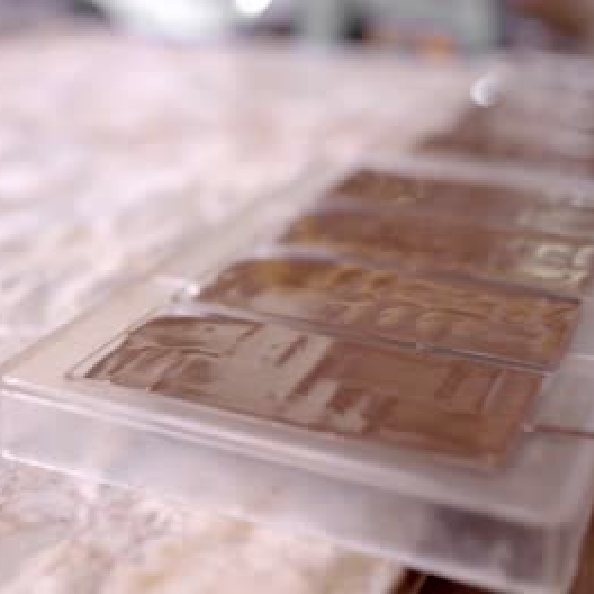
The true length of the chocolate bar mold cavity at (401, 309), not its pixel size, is 5.6 inches.
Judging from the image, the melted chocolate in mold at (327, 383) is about 5.8 inches long.
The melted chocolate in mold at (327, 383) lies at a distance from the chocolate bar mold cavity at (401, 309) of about 2.6 inches.
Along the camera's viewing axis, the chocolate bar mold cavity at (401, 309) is 25.4 inches out.
